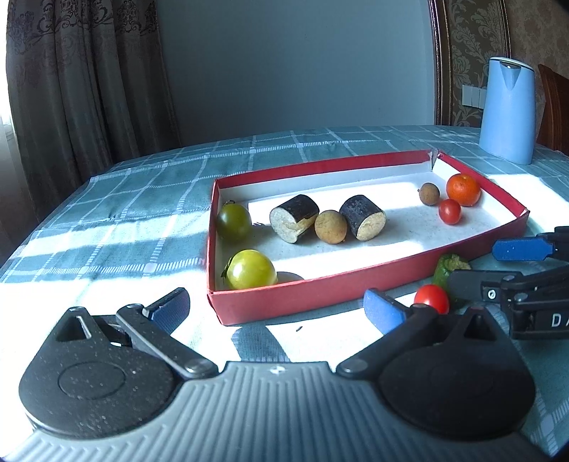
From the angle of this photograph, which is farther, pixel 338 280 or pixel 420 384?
pixel 338 280

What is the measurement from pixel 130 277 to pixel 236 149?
34.3 centimetres

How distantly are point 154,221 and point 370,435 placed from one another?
0.32 m

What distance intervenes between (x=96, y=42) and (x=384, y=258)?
3.604ft

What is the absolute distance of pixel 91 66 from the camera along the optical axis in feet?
2.10

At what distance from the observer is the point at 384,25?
2.609 ft

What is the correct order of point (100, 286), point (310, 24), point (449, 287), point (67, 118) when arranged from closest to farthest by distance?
point (449, 287)
point (100, 286)
point (67, 118)
point (310, 24)

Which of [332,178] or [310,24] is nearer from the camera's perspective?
[332,178]

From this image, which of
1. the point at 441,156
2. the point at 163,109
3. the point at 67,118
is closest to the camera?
the point at 441,156

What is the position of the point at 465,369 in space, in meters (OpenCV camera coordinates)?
(0.048, 0.037, 0.048)

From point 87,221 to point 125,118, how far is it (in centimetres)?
70.8

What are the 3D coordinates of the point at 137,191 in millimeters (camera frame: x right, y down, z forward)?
(-234, -59, 398)

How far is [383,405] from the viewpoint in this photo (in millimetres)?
45

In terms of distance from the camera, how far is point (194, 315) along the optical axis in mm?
178

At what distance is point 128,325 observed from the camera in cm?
7.9

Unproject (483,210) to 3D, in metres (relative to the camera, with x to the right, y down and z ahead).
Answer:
(0.246, -0.019, 0.248)

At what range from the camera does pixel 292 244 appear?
0.774ft

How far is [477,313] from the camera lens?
0.07 metres

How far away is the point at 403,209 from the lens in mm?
268

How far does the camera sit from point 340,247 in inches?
8.90

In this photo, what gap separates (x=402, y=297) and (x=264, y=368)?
14.5cm

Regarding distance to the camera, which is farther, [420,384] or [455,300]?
[455,300]

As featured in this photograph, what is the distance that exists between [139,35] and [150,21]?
0.13m
